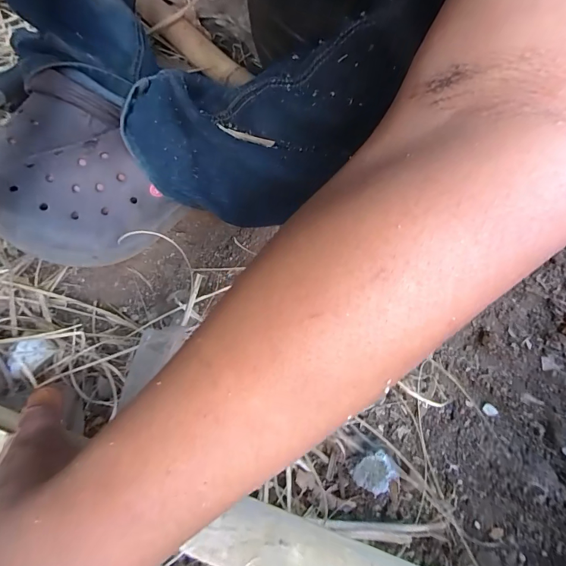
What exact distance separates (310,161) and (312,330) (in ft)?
0.600

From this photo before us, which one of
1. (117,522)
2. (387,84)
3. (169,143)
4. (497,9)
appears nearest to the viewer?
(497,9)

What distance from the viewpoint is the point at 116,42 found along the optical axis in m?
0.369

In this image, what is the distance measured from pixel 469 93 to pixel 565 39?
0.023 m

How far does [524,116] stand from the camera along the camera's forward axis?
95mm

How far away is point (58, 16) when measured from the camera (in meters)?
0.341

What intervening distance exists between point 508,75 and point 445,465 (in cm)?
25.9

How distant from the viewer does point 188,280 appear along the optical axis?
35.7 centimetres

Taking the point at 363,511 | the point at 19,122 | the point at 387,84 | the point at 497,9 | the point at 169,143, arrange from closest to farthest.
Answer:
1. the point at 497,9
2. the point at 387,84
3. the point at 363,511
4. the point at 169,143
5. the point at 19,122

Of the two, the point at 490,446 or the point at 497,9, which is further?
the point at 490,446

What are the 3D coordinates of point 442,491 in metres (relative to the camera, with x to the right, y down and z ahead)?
(0.112, 0.146, 0.254)

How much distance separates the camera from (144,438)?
12.2 cm

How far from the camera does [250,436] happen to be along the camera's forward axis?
0.115 metres

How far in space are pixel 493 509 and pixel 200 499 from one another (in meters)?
0.230

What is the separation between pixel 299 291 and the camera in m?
0.106

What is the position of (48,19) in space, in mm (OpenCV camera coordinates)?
(-225, -253, 346)

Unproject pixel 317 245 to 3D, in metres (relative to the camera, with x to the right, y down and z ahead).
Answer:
(0.010, -0.011, 0.108)

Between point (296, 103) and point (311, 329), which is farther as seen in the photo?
point (296, 103)

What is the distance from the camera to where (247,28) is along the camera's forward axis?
571 mm

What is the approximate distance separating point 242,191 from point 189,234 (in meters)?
0.100

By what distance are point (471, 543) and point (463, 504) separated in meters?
0.022

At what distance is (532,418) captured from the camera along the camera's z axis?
0.930 feet
